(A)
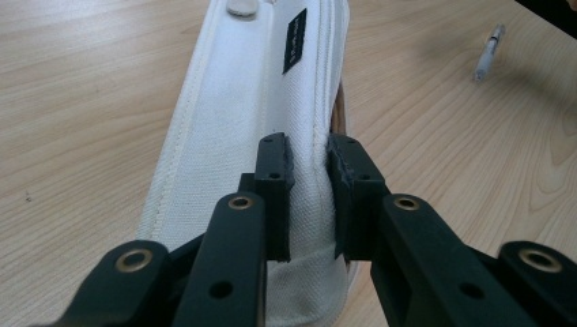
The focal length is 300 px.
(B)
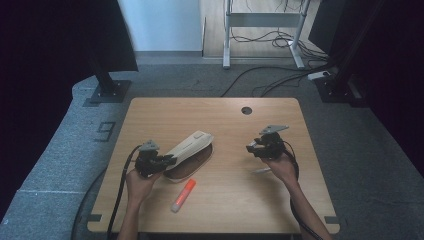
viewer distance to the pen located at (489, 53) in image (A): 12.7 inches
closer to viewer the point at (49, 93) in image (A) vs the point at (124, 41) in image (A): the point at (49, 93) in image (A)
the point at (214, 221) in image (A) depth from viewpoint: 2.7 inches
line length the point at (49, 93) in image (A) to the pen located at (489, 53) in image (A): 15.9 inches
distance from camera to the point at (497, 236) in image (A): 8.1 inches
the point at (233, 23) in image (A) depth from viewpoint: 9.5 inches
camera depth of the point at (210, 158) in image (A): 7.1 inches
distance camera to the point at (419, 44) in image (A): 12.4 inches
